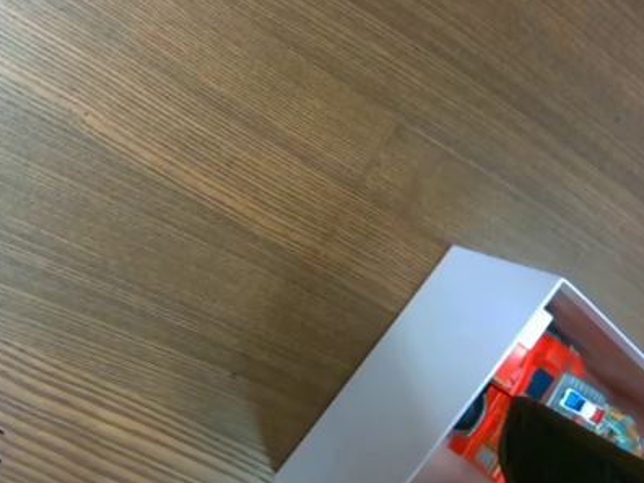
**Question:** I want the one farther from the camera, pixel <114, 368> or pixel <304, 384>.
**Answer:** pixel <304, 384>

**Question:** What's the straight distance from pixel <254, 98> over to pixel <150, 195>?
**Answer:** 8.0 centimetres

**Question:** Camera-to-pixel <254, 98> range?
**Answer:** 29.5 centimetres

